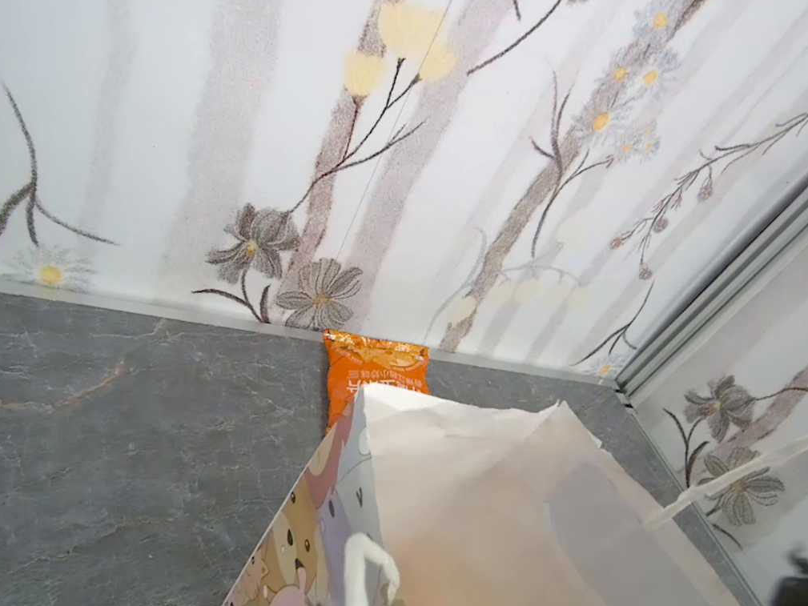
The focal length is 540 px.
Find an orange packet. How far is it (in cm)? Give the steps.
Position in the image: (362, 360)
Opposite edges: (327, 379), (426, 374)
Size in pixels = sqrt((426 - 327)^2 + (379 - 374)^2) = 99 px
True size: about 11.5 cm
Depth = focal length * true size / size in pixels = 540 * 11.5 / 99 = 62.7 cm
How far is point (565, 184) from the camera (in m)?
0.644
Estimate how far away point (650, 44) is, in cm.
54.9
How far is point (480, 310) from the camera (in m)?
0.745
